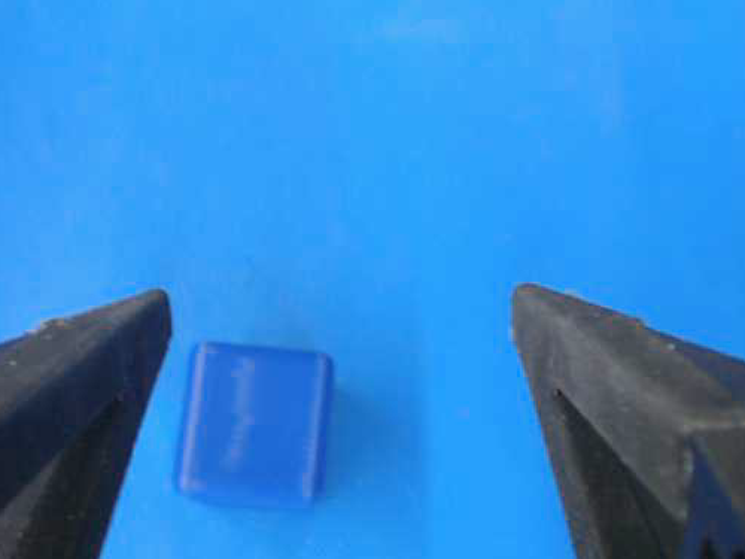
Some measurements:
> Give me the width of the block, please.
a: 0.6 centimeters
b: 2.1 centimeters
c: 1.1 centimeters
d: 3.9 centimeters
d
